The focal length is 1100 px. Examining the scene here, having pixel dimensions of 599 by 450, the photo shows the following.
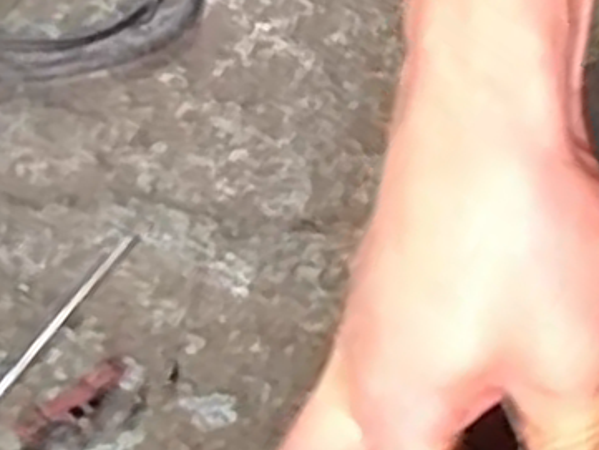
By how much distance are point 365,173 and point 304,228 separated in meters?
0.04

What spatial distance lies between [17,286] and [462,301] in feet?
0.88

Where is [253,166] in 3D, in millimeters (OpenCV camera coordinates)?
(-20, -27, 514)

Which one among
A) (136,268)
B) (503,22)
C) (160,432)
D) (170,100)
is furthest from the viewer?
(170,100)

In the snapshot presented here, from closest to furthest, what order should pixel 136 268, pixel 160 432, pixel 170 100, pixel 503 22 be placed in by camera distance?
pixel 503 22 < pixel 160 432 < pixel 136 268 < pixel 170 100

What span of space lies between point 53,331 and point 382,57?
0.21m

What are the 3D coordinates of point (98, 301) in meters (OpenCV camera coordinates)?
(-0.079, 0.030, 0.473)

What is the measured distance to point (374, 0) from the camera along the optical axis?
0.59 meters

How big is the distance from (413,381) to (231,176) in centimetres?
24.5

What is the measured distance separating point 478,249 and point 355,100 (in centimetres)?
27.6

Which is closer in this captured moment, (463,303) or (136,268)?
(463,303)

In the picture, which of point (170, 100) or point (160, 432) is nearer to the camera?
point (160, 432)

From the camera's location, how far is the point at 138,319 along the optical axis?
18.24 inches

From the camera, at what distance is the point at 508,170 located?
264 millimetres

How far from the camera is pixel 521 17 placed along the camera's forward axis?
10.26 inches

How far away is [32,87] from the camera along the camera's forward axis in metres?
0.57

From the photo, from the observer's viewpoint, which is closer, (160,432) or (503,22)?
(503,22)

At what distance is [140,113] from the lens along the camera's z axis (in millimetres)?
550

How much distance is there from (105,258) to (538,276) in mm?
260

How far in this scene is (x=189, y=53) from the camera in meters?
0.58

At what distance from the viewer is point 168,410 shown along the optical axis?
0.43m

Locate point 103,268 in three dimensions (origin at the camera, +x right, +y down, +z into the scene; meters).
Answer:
(-0.079, 0.017, 0.481)

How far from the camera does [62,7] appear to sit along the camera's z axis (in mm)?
627
